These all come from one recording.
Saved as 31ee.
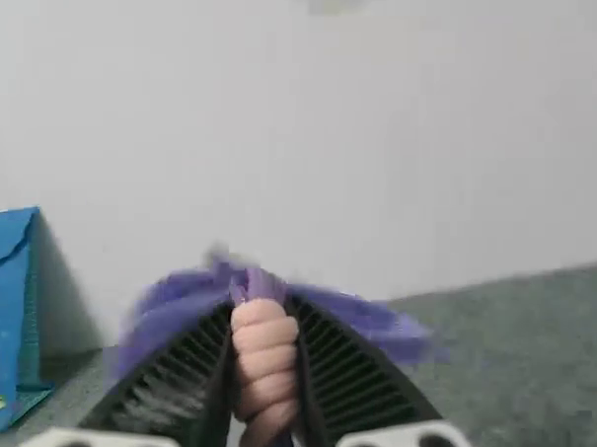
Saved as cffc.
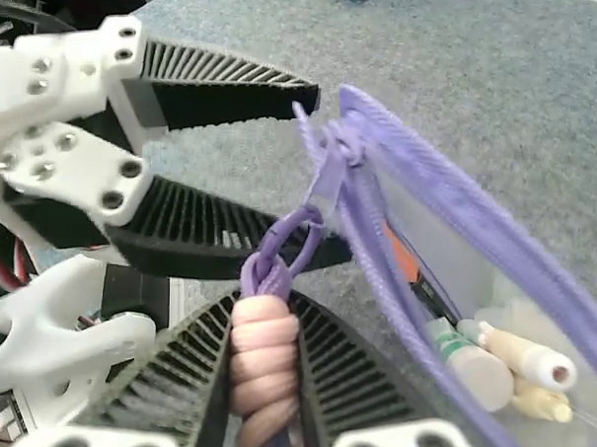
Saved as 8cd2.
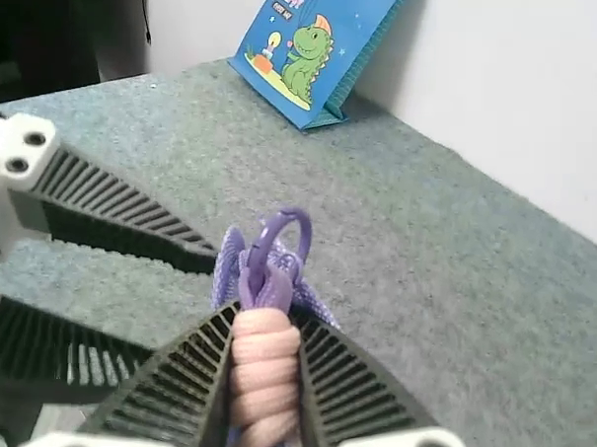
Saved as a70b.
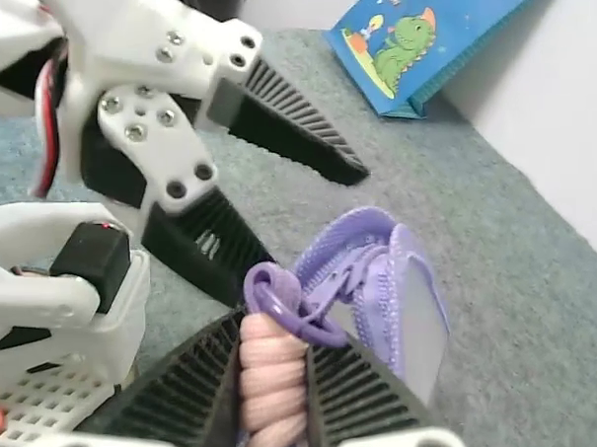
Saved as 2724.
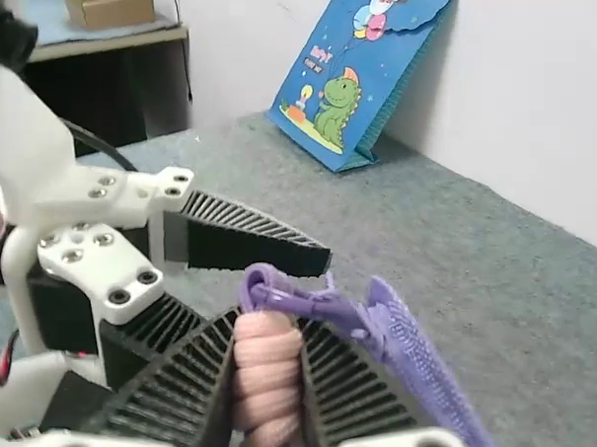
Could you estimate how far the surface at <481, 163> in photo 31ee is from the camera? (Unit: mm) 434 millimetres.
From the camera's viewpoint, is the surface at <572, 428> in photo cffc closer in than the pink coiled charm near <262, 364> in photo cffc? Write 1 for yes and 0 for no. 0
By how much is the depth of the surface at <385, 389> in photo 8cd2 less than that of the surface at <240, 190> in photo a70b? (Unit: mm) 311 millimetres.
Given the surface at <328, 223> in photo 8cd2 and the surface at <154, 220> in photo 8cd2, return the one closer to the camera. The surface at <154, 220> in photo 8cd2.
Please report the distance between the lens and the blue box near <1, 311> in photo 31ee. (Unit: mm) 526 millimetres.
